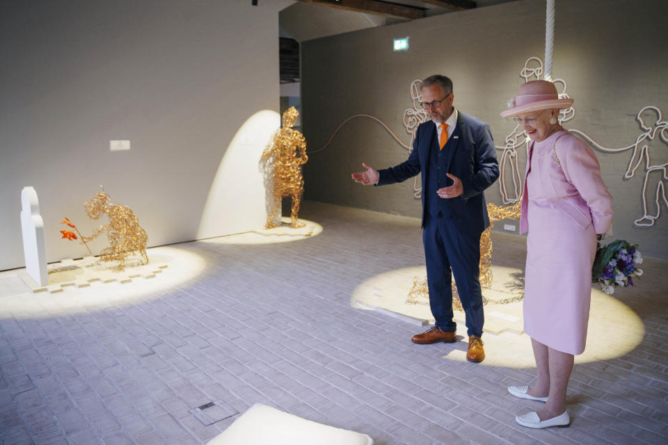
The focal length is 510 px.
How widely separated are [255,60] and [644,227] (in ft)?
18.2

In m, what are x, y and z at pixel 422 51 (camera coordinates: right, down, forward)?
(1.44, -2.78, 8.27)

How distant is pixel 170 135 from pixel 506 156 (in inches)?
183

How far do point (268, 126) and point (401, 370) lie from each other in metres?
5.08

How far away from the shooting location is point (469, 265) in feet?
10.8

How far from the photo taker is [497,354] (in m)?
3.52

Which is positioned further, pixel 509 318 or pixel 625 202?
pixel 625 202

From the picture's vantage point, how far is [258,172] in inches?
298

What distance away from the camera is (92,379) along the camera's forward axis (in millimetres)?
3201

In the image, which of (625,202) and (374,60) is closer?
(625,202)

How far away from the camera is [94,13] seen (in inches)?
230

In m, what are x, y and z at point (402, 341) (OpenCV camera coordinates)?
(0.51, 0.88, 3.76)

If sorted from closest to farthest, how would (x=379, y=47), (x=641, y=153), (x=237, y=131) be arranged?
(x=641, y=153) → (x=237, y=131) → (x=379, y=47)

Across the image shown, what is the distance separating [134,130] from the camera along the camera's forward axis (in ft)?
20.7

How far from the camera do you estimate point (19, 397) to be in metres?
3.00

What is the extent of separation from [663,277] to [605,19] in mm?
3164

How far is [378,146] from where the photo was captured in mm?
9203

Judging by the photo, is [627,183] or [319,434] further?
[627,183]

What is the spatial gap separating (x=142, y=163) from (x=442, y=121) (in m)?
4.45

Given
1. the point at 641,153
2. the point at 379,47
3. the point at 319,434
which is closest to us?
the point at 319,434

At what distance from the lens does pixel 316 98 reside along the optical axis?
10352 mm

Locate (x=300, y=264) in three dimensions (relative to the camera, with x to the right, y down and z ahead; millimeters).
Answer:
(-378, 481, 5809)

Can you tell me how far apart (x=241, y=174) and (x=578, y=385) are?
542cm
